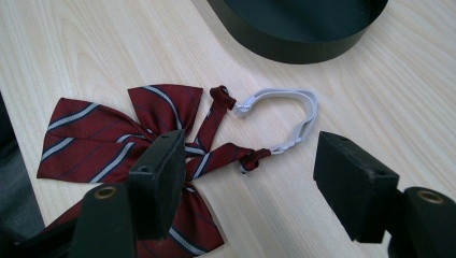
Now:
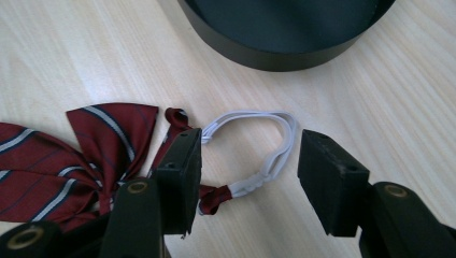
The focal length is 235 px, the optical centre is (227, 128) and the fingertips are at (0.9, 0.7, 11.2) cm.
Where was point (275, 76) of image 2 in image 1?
[296, 68]
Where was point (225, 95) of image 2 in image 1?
[256, 81]
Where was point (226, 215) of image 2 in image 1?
[262, 175]
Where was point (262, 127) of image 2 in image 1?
[289, 104]
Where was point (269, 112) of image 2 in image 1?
[296, 89]
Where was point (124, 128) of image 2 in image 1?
[175, 103]
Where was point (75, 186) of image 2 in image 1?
[133, 148]
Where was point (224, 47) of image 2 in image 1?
[256, 43]
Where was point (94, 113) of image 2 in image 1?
[151, 90]
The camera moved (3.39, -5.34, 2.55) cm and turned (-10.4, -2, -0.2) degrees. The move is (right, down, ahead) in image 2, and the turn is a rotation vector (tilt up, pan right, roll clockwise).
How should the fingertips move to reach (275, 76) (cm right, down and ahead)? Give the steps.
Match in image 1: (296, 68)
Lens distortion: small
Corrected for the turn = (296, 68) rotated by (10.4, 2, 0.2) degrees = (310, 19)
Disparity in y = 19 − 76 = -57 px
Pixels from centre = 19 − 128 = -109 px
Depth = (focal length × move down − pixels from centre × move ahead) ÷ disparity = (235 × (-5.34) − (-109) × 2.55) ÷ (-57) = (-1254.9 − (-277.95)) ÷ (-57) = -976.95 ÷ (-57) = 17.1 cm
Right of the camera = (x − centre x) × depth ÷ focal length = (275 − 227) × 17.1 ÷ 235 = 3.5 cm
Down from the camera = (y − centre y) × depth ÷ focal length = (76 − 128) × 17.1 ÷ 235 = -3.8 cm
Offset = (right, down, depth) − fingertips = (3.5, -3.8, 17.1) − (0.9, 0.7, 11.2) = (2.6, -4.5, 5.9) cm
Between the fingers? no
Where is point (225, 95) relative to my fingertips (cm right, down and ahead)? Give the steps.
Match in image 1: (256, 81)
Lens distortion: small
Corrected for the turn = (256, 81) rotated by (10.4, 2, 0.2) degrees = (266, 34)
Disparity in y = 34 − 95 = -61 px
Pixels from centre = 34 − 128 = -94 px
Depth = (focal length × move down − pixels from centre × move ahead) ÷ disparity = (235 × (-5.34) − (-94) × 2.55) ÷ (-61) = (-1254.9 − (-239.7)) ÷ (-61) = -1015.2 ÷ (-61) = 16.6 cm
Right of the camera = (x − centre x) × depth ÷ focal length = (225 − 227) × 16.6 ÷ 235 = -0.1 cm
Down from the camera = (y − centre y) × depth ÷ focal length = (95 − 128) × 16.6 ÷ 235 = -2.3 cm
Offset = (right, down, depth) − fingertips = (-0.1, -2.3, 16.6) − (0.9, 0.7, 11.2) = (-1.0, -3.0, 5.4) cm
Between the fingers? no
